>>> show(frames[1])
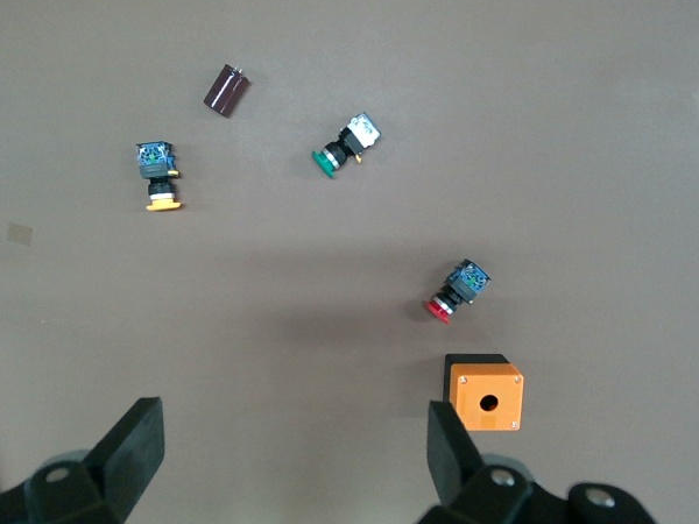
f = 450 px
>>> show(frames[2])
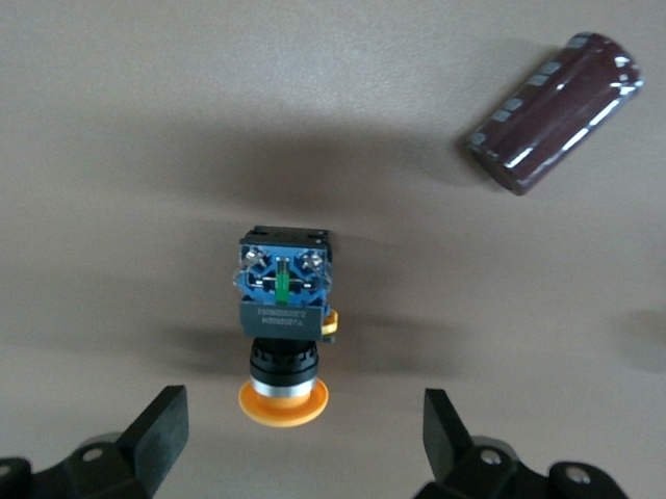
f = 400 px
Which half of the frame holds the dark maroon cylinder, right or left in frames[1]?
left
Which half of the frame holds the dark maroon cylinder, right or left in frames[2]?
right
